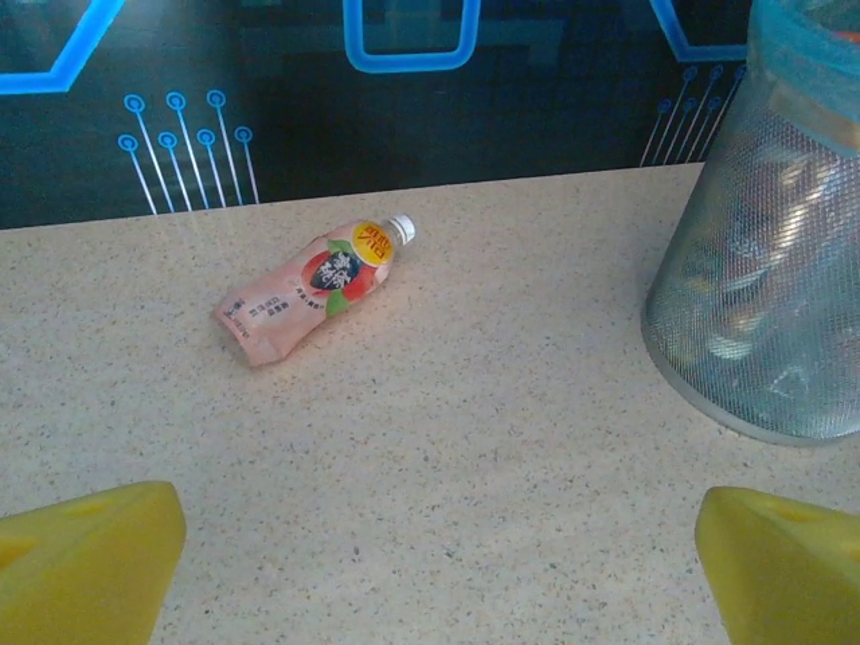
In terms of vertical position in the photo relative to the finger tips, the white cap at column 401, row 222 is further up.
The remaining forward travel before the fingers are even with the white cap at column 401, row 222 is 43.4 centimetres.
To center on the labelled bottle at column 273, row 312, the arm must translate left.
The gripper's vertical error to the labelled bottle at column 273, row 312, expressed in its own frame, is 11.4 centimetres down.
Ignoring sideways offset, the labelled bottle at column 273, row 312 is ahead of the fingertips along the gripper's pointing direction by 31.4 centimetres.
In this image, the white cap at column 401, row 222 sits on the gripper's left.
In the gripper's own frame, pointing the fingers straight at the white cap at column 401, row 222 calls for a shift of 3.8 centimetres left and 7.4 centimetres down.
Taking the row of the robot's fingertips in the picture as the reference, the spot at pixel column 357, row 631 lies below it.
